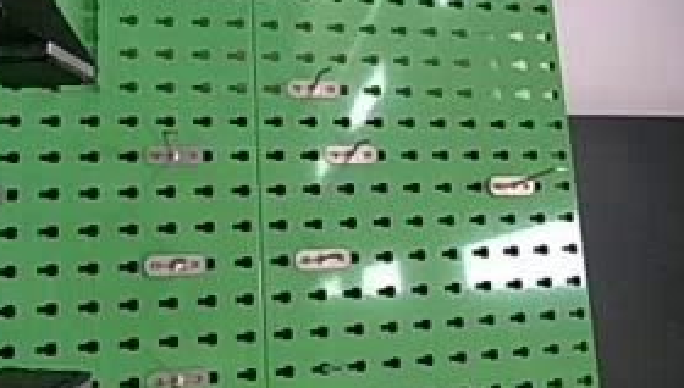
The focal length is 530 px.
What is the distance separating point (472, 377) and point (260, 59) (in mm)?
554

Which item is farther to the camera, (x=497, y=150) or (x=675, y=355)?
(x=675, y=355)

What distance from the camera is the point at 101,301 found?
658mm

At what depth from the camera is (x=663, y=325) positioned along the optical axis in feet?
3.815

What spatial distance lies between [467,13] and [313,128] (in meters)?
0.323

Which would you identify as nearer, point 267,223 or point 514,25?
point 267,223

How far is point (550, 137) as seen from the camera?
0.860m

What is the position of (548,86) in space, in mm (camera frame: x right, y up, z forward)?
(335, 174, 879)

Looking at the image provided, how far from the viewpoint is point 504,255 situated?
800 millimetres

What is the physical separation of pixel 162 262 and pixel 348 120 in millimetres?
336

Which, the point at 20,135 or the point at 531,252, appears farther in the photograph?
the point at 531,252

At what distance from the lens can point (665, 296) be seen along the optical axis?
118.0 cm

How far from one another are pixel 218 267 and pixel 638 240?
0.960 m

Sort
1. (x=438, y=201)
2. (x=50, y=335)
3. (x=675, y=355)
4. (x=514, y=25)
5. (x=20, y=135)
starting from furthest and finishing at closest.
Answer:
1. (x=675, y=355)
2. (x=514, y=25)
3. (x=438, y=201)
4. (x=20, y=135)
5. (x=50, y=335)

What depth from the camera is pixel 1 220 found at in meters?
0.653

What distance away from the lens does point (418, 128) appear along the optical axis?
812 millimetres

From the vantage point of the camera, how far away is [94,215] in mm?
680

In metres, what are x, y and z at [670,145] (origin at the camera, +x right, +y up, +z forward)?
(0.774, 0.114, 1.272)

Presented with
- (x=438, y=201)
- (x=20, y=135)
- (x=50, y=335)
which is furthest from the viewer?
(x=438, y=201)

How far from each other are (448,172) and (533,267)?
19.5cm

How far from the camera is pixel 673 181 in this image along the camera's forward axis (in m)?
1.250

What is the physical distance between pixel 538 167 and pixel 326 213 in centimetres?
35.2

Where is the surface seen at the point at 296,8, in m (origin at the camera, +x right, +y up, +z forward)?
(-0.068, 0.277, 0.804)
